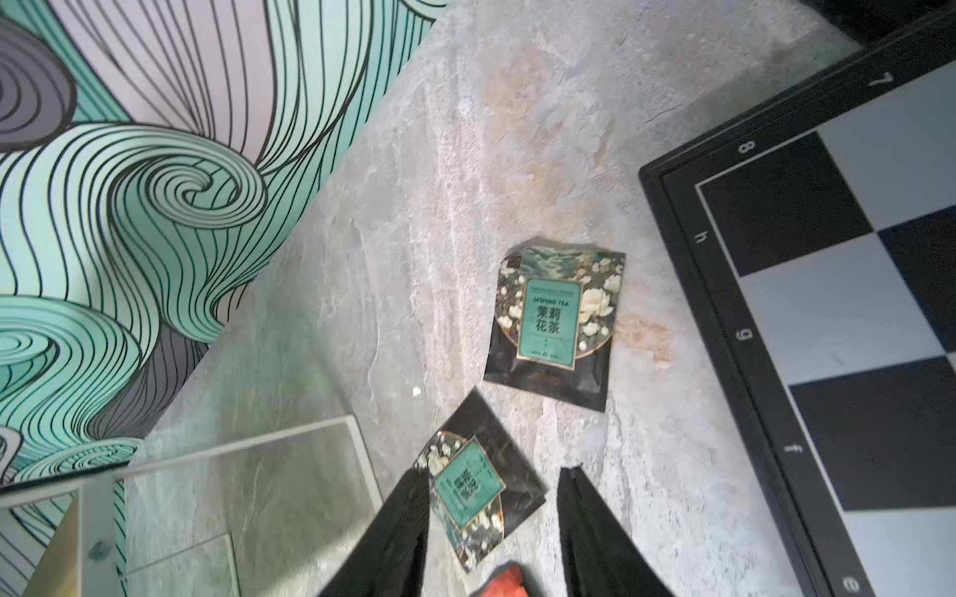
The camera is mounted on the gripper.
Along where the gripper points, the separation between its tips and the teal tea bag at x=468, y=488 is 3.4 in.
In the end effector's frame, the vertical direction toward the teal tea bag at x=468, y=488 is down.
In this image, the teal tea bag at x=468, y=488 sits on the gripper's left.
